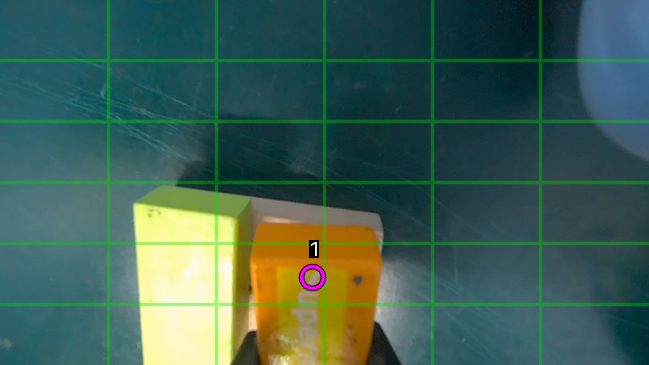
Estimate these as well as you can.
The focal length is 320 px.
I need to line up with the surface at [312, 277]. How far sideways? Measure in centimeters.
0.3 cm right, approximately.
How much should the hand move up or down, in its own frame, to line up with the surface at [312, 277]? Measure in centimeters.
Looks like 3.3 cm up.
